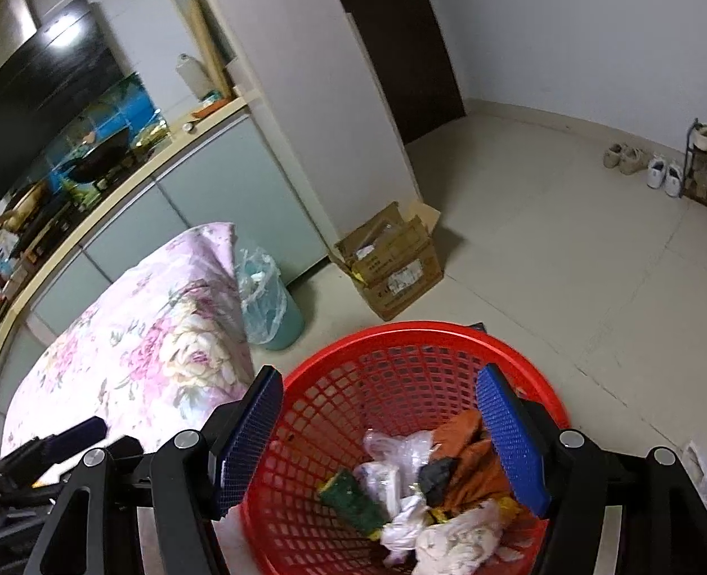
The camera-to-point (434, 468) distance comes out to 7.9 in.
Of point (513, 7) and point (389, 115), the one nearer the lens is point (389, 115).
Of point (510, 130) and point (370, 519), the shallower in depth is point (370, 519).
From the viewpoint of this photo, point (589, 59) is 42.3 in away.
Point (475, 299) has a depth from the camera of 41.5 in.
